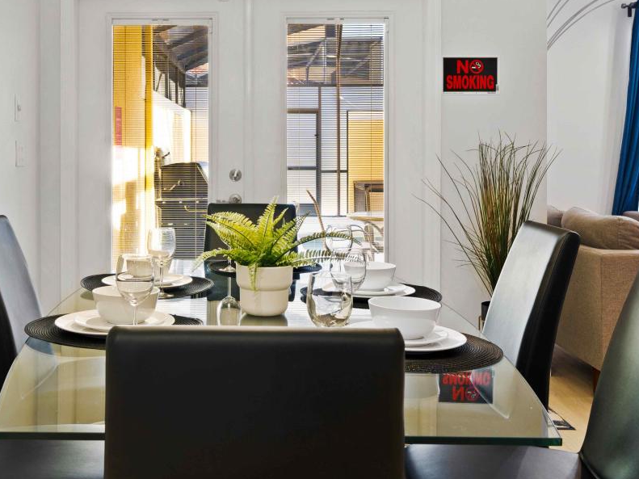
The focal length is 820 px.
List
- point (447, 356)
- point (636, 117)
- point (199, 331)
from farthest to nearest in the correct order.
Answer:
1. point (636, 117)
2. point (447, 356)
3. point (199, 331)

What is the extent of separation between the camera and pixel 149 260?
193 cm

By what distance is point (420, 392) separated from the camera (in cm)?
153

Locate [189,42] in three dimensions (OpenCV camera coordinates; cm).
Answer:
(-65, -99, 402)

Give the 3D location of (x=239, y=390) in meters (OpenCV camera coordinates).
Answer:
(-0.10, 0.19, 1.05)

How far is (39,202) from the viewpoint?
3.88 meters

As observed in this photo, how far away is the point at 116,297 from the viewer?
1.86 metres

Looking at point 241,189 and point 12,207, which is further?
point 241,189

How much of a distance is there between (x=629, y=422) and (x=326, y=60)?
9.10 ft

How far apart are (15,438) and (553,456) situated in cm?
117

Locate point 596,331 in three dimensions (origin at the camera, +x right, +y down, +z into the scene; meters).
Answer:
(1.18, 0.38, 3.76)

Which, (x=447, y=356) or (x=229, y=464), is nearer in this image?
(x=229, y=464)

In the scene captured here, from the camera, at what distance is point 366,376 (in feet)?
3.46

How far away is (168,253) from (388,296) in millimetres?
618

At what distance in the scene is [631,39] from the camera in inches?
234

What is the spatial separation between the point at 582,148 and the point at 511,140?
214cm

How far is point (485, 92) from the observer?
13.3 ft

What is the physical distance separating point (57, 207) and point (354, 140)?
151 centimetres

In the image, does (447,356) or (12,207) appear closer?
(447,356)

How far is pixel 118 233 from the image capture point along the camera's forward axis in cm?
408

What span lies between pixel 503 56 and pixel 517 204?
73cm

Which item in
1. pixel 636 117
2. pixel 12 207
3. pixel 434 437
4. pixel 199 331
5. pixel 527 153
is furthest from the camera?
pixel 636 117

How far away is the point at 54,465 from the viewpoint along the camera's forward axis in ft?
5.65
